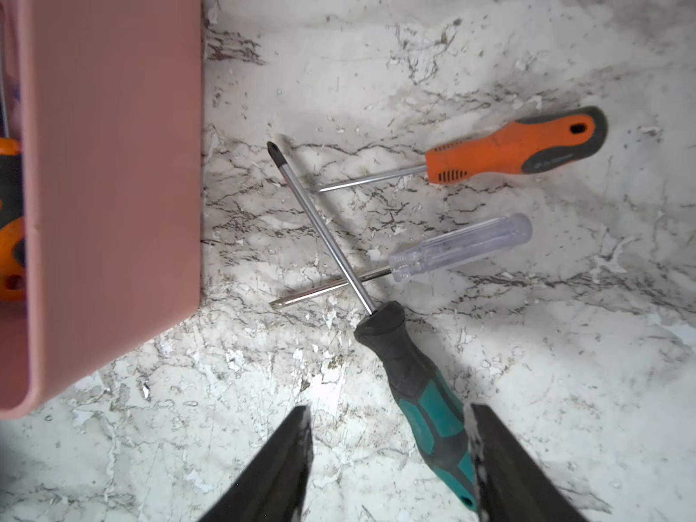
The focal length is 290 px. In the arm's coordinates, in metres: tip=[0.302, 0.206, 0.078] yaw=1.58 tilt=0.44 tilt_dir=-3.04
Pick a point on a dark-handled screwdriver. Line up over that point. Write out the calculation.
Dark-handled screwdriver: at (429, 405)
Where the gripper would land: (388, 367)
Offset right in the picture ~ 0.020 m
Offset up in the picture ~ -0.014 m
Picture right, in the arm's axes = (cos(yaw), sin(yaw)) = (cos(1.58), sin(1.58)) = (-0.009, 1.000)
Picture up, in the arm's axes = (-sin(yaw), cos(yaw)) = (-1.000, -0.009)
Move = offset right * picture right + offset up * picture up = 0.020 * (-0.009, 1.000) + (-0.014) * (-1.000, -0.009) = (0.014, 0.020) m
Goal = tip + move = (0.302, 0.206) + (0.014, 0.020) = (0.316, 0.226) m
Length of the move = sqrt(0.014**2 + 0.020**2) = 0.024 m
Already lined up (within 0.02 m)? 0.024 >= 0.02, so no
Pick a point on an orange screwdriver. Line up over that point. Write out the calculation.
Orange screwdriver: at (536, 144)
Where the gripper would land: (388, 367)
Offset right in the picture ~ 0.067 m
Offset up in the picture ~ 0.099 m
Picture right, in the arm's axes = (cos(yaw), sin(yaw)) = (cos(1.58), sin(1.58)) = (-0.009, 1.000)
Picture up, in the arm's axes = (-sin(yaw), cos(yaw)) = (-1.000, -0.009)
Move = offset right * picture right + offset up * picture up = 0.067 * (-0.009, 1.000) + 0.099 * (-1.000, -0.009) = (-0.100, 0.066) m
Goal = tip + move = (0.302, 0.206) + (-0.100, 0.066) = (0.202, 0.272) m
Length of the move = sqrt((-0.100)**2 + 0.066**2) = 0.120 m
Already lined up (within 0.02 m)? 0.120 >= 0.02, so no
